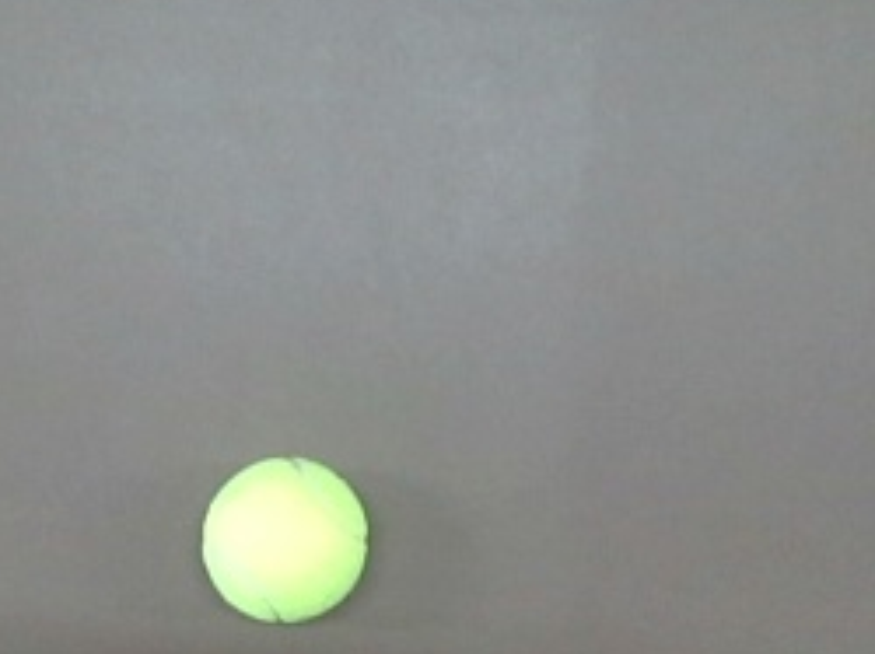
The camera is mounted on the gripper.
Could you tell me the width of the tennis ball (cm)? Tell me briefly.
=> 6.3 cm
camera to the tennis ball distance pls
I need it in cm. Tell me briefly.
=> 52.6 cm.
